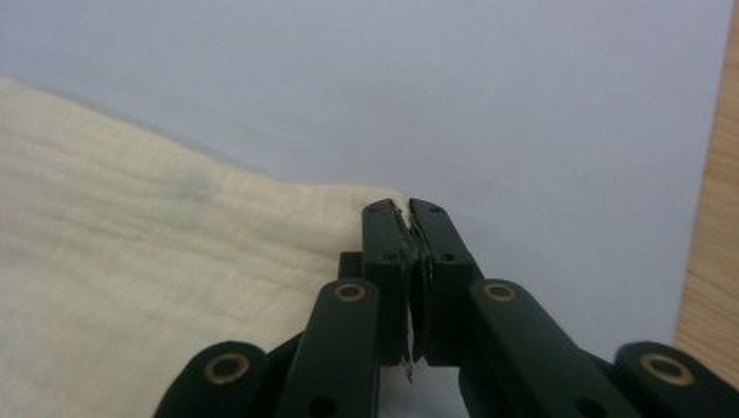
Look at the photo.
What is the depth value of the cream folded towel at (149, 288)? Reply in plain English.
Its depth is about 0.091 m.
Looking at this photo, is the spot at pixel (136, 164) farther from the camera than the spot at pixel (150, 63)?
No.
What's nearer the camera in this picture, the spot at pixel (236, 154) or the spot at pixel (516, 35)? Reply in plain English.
The spot at pixel (236, 154), I think.
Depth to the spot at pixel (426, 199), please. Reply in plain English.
Close to 0.111 m.
